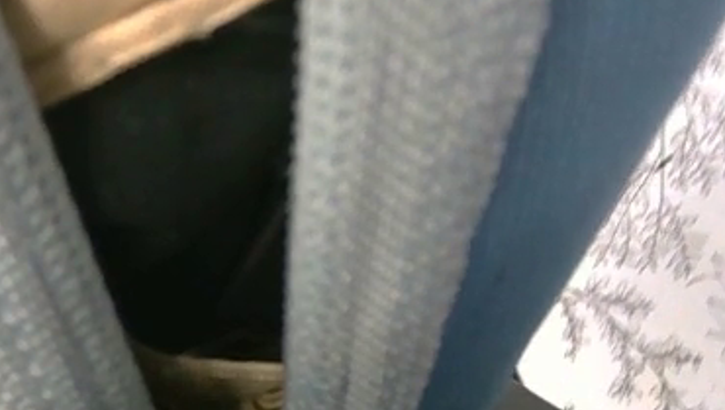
- Which of the spot at (549, 361) and the spot at (179, 228) is at the front, depth-wise?
- The spot at (179, 228).
- I want to know how far the spot at (257, 108) is from the camera.
- ~68 mm.
- Depth reading at the spot at (459, 301)?
- ~68 mm.
- Distance between the spot at (549, 361) and the spot at (459, 301) please
- ~299 mm.
- How far away from the viewer does the spot at (273, 138) sit?
- ~71 mm.
